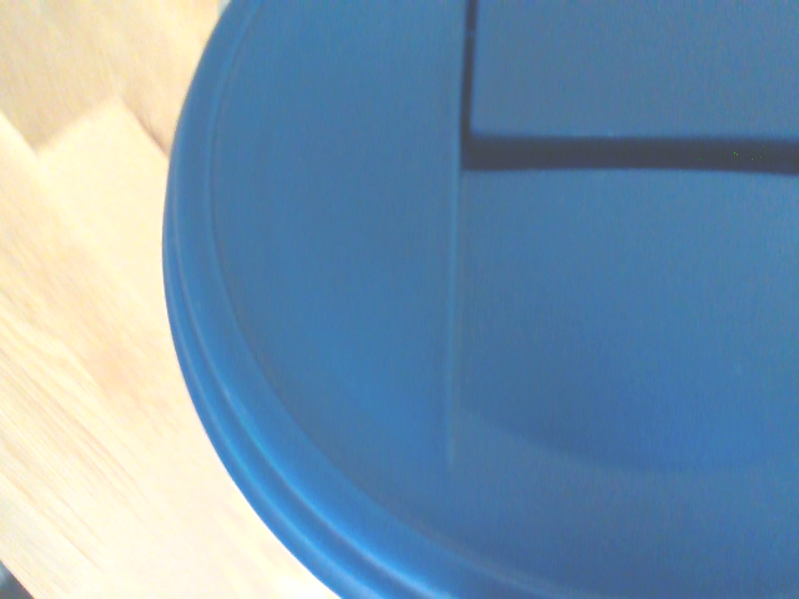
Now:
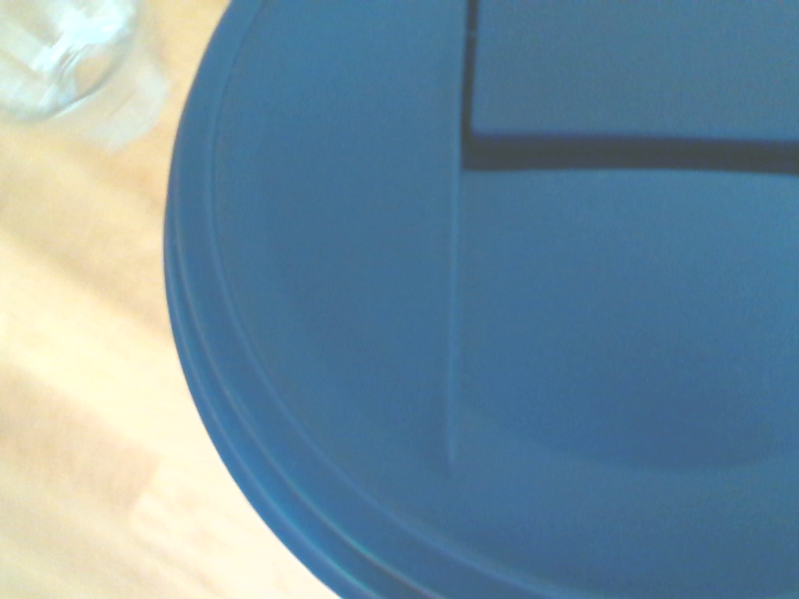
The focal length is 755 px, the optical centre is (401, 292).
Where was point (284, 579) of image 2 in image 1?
out of view
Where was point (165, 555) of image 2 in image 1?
[229, 574]
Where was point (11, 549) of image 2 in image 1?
[77, 518]
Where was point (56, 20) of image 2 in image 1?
out of view
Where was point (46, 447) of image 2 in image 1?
[148, 425]
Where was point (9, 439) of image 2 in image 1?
[113, 406]
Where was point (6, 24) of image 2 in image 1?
out of view
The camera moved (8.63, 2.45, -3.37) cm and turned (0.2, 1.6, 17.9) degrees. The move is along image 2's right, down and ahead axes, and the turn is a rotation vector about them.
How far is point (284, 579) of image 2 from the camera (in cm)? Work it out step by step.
Match in image 1: out of view, so can't triangulate
Depth by eye ≈ 45.6 cm
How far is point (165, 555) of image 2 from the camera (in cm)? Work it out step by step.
Match in image 1: (229, 574)
Lens distortion: small
Without the rotation = (229, 574) rotated by (-0.2, -1.6, -17.9) degrees = (303, 621)
Shift in x = 303 − 165 = 138 px
Pixels from centre = 303 − 401 = -98 px
Depth = (focal length × move right − pixels from centre × move ahead) ÷ shift = (755 × 8.63 − (-98) × (-3.37)) ÷ 138 = (6515.65 − 330.26) ÷ 138 = 6185.39 ÷ 138 = 44.8 cm
